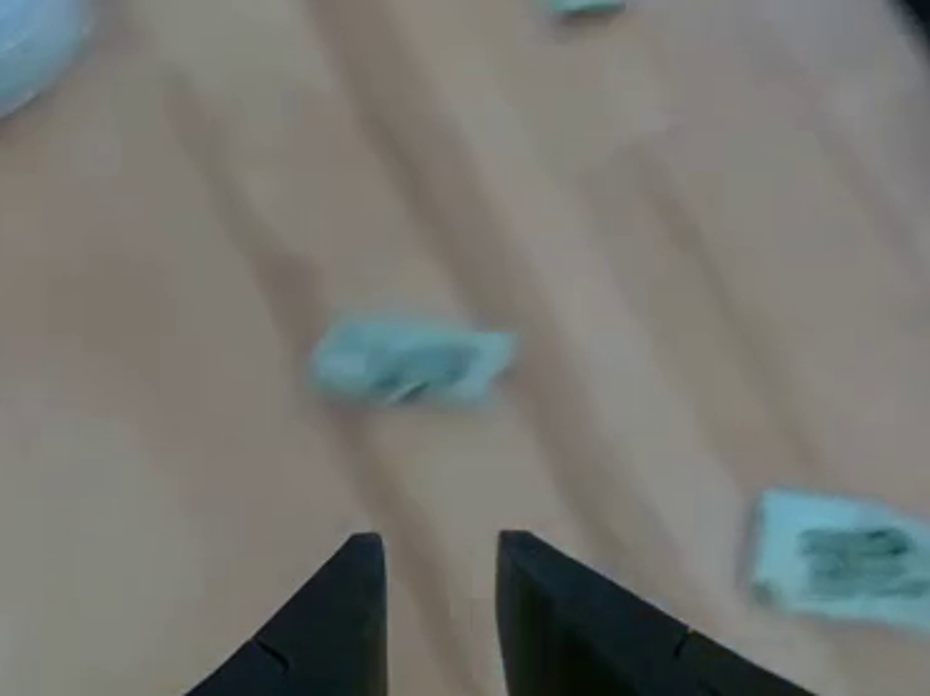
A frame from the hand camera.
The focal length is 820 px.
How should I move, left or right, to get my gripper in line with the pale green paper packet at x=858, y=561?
right
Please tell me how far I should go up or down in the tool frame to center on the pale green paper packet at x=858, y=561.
2.2 inches down
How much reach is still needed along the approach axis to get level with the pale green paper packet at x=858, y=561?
3.7 inches
